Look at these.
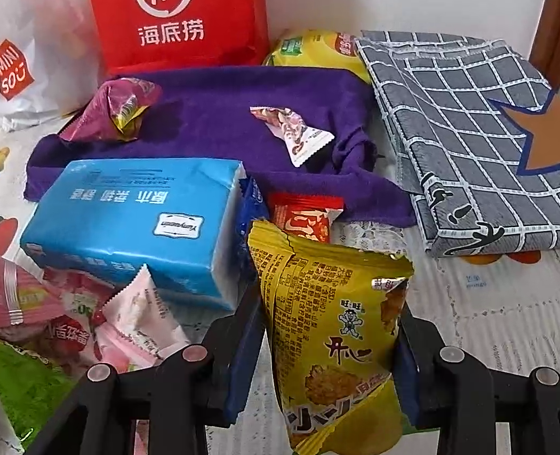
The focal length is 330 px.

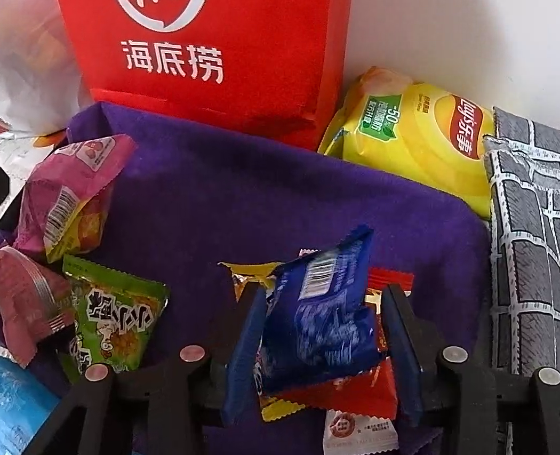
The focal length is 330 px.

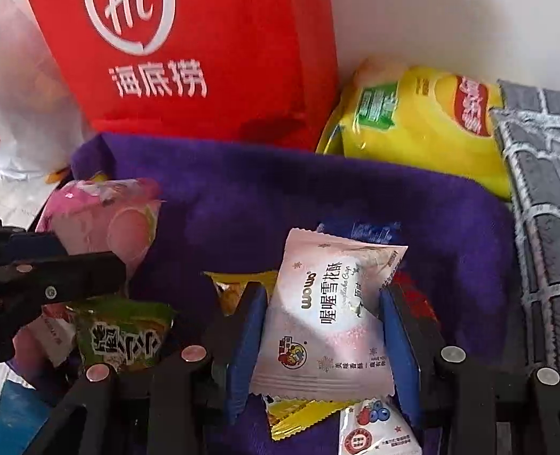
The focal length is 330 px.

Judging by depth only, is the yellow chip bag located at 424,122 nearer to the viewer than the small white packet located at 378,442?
No.
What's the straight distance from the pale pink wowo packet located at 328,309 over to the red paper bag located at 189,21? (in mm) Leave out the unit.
170
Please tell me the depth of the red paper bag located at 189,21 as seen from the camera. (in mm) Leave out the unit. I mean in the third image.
159
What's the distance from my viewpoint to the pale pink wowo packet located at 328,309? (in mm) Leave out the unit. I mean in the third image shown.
109
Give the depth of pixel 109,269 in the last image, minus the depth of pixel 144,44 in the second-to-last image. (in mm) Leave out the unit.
-64
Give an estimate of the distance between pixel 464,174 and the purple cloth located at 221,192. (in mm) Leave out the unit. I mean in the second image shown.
183
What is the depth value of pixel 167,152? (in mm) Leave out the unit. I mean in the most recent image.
252
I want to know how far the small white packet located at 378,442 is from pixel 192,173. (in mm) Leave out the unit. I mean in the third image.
222
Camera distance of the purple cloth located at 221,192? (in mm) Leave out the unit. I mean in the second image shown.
240
